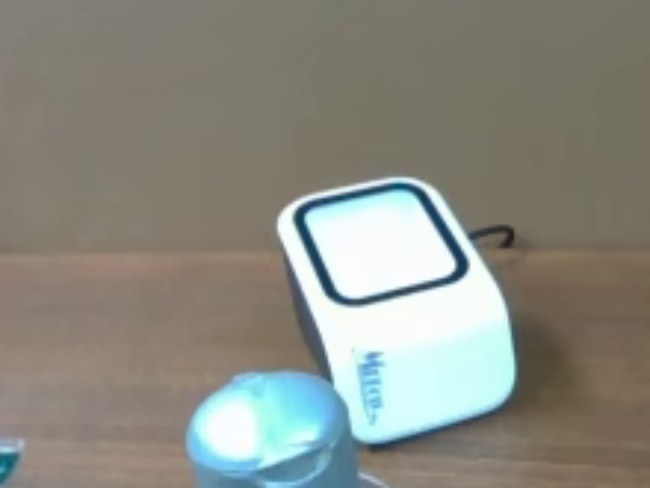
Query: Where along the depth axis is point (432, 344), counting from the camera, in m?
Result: 0.438m
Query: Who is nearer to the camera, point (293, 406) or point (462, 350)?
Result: Point (293, 406)
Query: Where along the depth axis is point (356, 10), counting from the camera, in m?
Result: 0.599m
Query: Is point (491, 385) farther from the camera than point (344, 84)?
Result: No
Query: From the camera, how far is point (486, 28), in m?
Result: 0.579m
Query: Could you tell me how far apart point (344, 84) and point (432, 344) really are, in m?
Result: 0.239m
